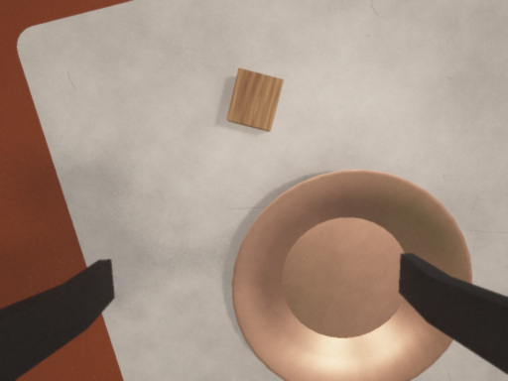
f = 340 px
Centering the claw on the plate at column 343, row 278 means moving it 3 in to the right and 2 in down.
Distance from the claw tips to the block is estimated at 5 in.
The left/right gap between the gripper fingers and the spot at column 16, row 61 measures 7 in to the left.
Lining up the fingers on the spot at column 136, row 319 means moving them 4 in to the left and 4 in down.
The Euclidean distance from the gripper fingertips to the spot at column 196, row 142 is 6 in.
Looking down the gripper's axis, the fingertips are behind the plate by 5 in.
